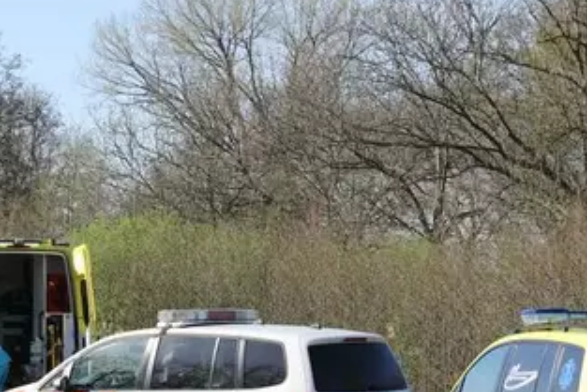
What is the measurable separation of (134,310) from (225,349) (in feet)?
66.6

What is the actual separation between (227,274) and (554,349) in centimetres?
2127

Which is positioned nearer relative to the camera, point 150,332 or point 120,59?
point 150,332

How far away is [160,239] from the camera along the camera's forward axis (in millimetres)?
36738

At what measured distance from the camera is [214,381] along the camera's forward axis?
15.4 metres

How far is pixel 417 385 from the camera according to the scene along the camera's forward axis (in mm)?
24579

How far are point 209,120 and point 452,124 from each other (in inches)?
772

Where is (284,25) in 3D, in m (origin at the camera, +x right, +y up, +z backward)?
(-0.31, 5.57, -54.56)

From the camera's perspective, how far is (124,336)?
15959 millimetres

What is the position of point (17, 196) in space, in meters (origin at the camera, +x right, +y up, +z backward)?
(-9.58, 0.00, -57.51)

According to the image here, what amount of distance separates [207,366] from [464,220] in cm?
1863

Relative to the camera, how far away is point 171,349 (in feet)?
51.7

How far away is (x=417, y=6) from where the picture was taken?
33889 mm

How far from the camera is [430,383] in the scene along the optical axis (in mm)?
24432

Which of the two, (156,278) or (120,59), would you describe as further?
(120,59)

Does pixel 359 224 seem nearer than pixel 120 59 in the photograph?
Yes

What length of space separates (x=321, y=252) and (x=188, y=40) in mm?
26143

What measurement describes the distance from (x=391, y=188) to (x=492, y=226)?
6.74 m

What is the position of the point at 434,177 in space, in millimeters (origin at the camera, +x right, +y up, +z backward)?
(2981, 395, -35501)

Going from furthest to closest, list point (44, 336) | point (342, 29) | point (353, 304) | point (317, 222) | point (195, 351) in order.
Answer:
1. point (342, 29)
2. point (317, 222)
3. point (353, 304)
4. point (44, 336)
5. point (195, 351)

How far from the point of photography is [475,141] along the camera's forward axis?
113 ft

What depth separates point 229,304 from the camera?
3212cm

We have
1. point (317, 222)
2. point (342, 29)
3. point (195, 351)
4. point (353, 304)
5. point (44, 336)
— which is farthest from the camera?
point (342, 29)
